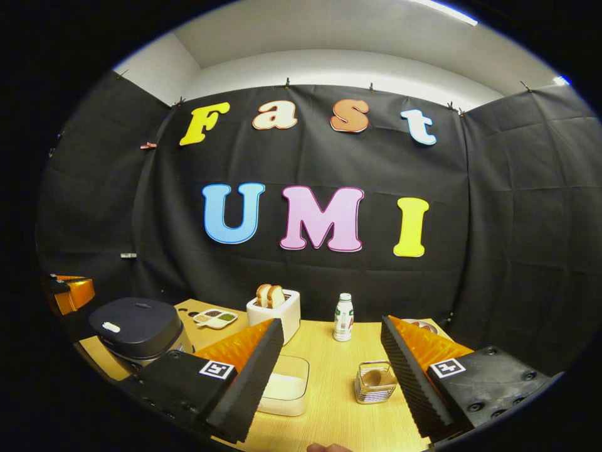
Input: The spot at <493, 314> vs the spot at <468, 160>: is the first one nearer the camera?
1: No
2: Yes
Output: 2
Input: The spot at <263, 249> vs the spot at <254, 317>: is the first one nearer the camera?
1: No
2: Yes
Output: 1
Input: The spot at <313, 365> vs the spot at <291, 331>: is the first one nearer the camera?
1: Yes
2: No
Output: 1
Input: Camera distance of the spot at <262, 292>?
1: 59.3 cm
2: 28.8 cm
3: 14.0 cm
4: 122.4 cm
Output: 1
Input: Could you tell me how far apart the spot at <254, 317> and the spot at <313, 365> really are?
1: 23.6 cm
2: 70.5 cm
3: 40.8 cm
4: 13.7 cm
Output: 1
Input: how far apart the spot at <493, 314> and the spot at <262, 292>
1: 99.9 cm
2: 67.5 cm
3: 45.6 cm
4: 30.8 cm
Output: 1
